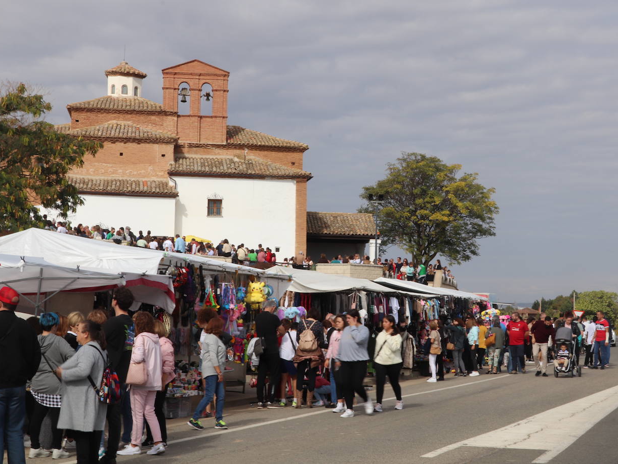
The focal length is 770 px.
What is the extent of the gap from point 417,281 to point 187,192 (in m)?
15.9

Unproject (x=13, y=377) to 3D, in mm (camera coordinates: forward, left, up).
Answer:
(7554, 2912, -1436)

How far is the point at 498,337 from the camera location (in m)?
24.1

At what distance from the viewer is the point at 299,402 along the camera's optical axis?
48.5 feet

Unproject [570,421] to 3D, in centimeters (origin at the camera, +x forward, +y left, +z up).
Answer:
(1215, -410, -297)

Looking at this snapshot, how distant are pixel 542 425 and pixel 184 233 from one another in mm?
37519

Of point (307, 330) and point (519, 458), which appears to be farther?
point (307, 330)

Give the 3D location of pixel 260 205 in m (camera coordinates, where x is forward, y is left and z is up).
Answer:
(48.57, 3.06, 1.68)

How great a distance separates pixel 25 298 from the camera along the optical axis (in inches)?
437

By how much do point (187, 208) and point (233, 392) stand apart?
3137 cm

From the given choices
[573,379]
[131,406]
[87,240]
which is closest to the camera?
[131,406]

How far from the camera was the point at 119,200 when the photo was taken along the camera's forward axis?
149ft

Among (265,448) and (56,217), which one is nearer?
(265,448)

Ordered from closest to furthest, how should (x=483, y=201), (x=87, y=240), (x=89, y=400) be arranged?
(x=89, y=400) → (x=87, y=240) → (x=483, y=201)

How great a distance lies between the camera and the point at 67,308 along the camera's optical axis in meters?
13.3

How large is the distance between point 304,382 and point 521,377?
9.67 meters

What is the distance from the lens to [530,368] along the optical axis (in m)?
27.2

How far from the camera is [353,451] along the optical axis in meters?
9.42

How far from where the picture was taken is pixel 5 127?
2578 cm

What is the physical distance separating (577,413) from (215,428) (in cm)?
619

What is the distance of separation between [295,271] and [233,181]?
30.0 m

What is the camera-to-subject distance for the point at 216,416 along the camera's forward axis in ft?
38.1

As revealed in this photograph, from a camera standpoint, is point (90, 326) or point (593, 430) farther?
point (593, 430)
